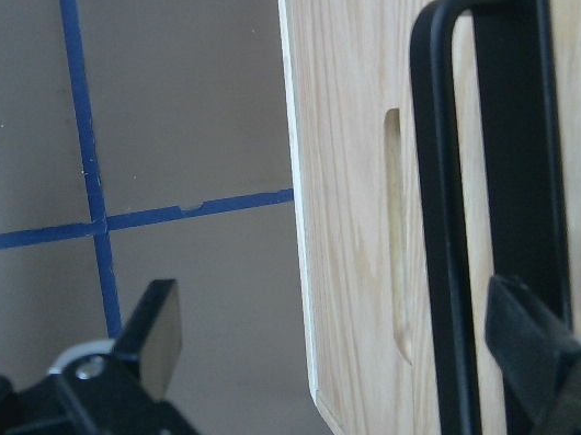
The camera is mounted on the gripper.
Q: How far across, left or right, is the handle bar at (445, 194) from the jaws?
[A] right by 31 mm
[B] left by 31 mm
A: A
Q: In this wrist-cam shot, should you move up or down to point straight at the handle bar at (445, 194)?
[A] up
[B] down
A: A
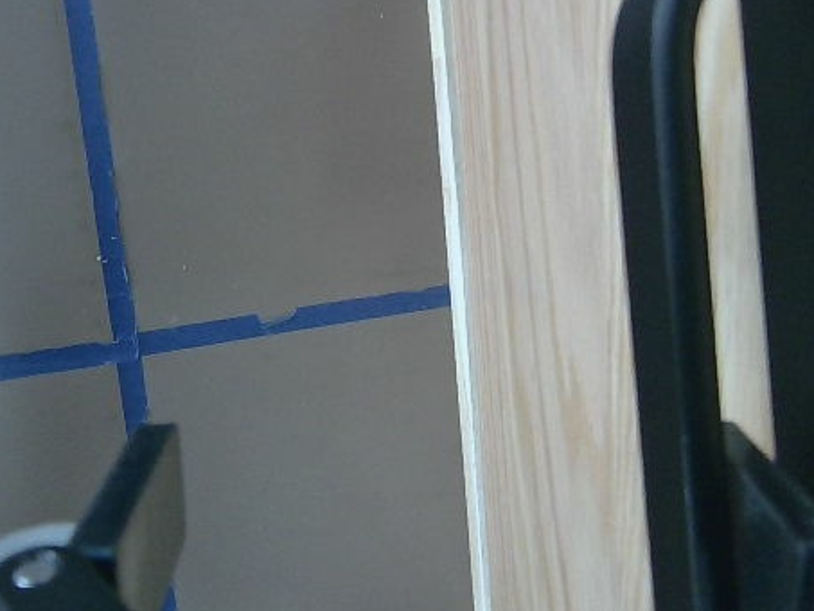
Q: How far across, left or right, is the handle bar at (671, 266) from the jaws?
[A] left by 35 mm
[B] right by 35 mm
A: B
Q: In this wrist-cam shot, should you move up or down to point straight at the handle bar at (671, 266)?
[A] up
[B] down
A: A
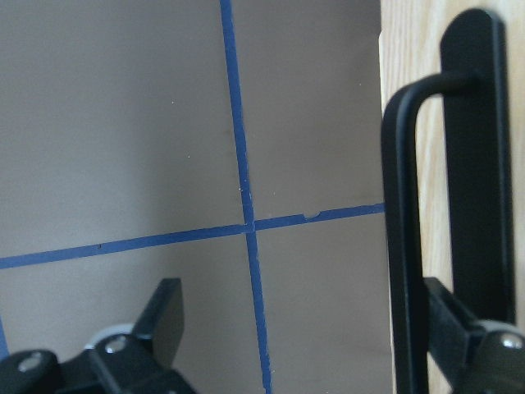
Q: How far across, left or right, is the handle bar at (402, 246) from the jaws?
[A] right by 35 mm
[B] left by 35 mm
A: A
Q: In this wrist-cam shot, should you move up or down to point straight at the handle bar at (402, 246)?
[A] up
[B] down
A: A
